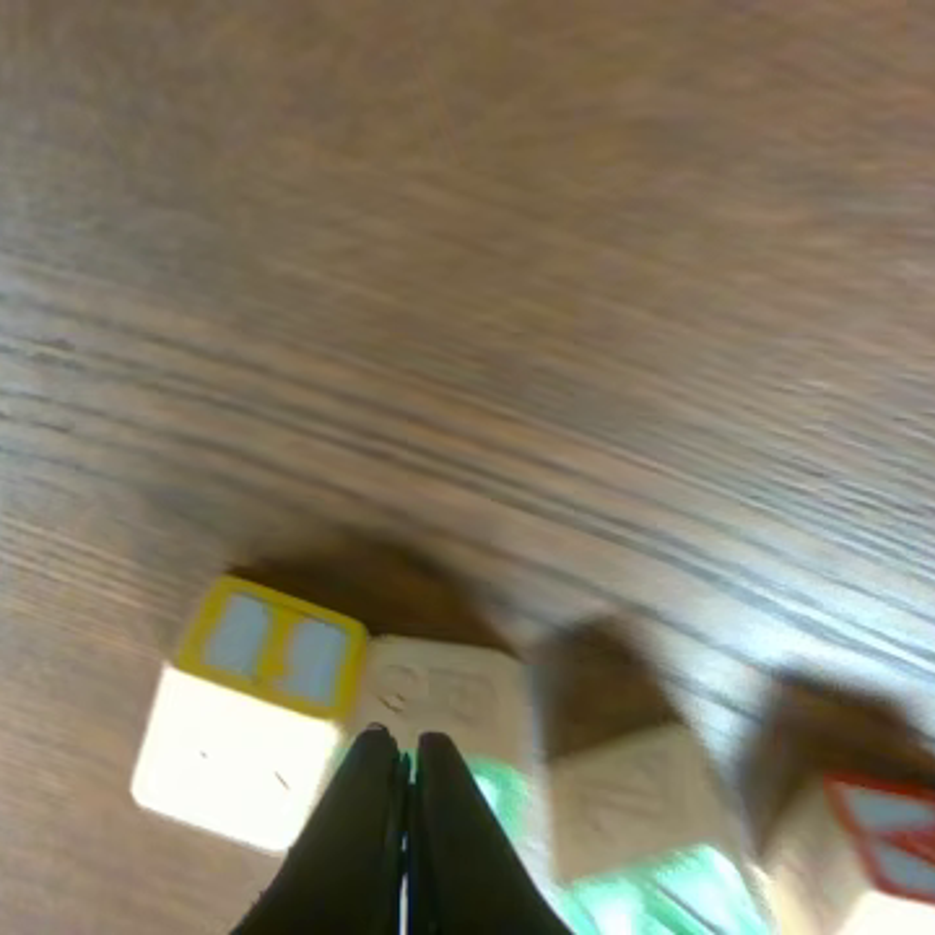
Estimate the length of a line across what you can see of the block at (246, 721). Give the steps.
Actual span ≈ 4.2 cm
Edges: (208, 831), (290, 595)
Span in the image = √((290 − 208)² + (831 − 595)²) = 250 px
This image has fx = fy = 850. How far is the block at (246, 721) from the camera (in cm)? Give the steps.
Distance = focal length × actual span ÷ span in the image = 850 × 4.2 ÷ 250 = 14.3 cm
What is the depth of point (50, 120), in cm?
13.0
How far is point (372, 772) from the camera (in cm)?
8.1
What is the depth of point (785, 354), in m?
0.132
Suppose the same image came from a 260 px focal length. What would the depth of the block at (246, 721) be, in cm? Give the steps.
Distance = focal length × actual span ÷ span in the image = 260 × 4.2 ÷ 250 = 4.4 cm
